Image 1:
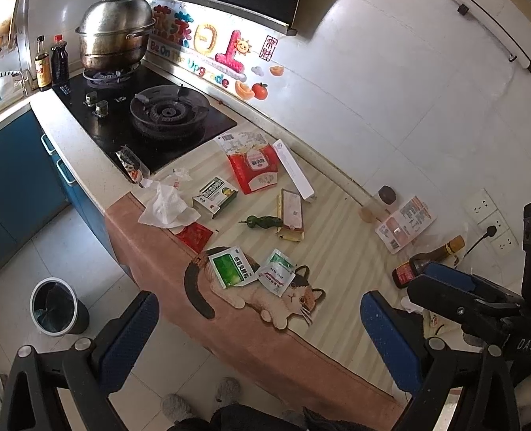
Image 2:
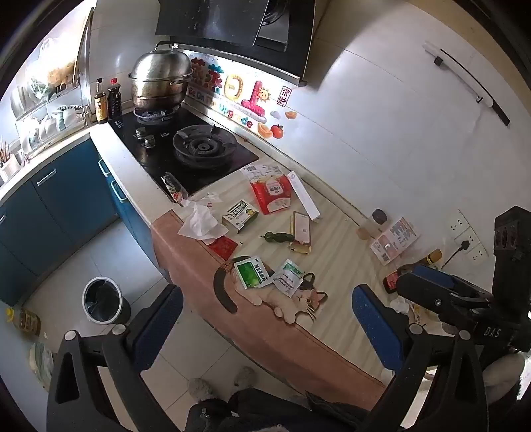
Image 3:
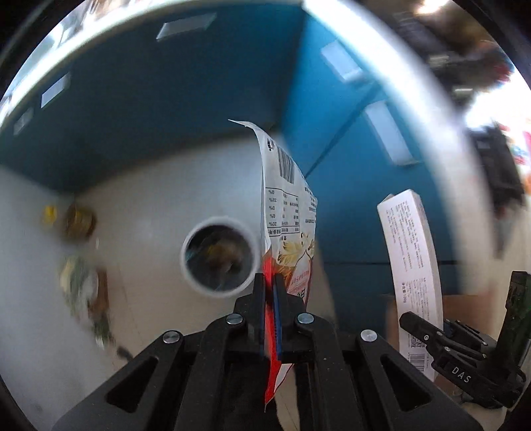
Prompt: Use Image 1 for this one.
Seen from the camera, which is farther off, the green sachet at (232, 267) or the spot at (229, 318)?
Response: the green sachet at (232, 267)

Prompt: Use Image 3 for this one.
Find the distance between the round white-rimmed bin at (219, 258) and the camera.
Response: 780 mm

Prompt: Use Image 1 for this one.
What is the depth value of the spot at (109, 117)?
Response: 575 mm

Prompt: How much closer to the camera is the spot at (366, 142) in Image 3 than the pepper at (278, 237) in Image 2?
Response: 217 mm

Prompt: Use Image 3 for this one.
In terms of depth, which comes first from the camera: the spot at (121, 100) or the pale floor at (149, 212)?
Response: the spot at (121, 100)

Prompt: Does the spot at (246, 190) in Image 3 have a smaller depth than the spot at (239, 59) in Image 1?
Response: no

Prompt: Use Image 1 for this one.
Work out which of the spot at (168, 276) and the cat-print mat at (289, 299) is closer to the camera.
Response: the spot at (168, 276)

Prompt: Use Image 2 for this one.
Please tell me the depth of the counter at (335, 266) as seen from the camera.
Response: 574 mm

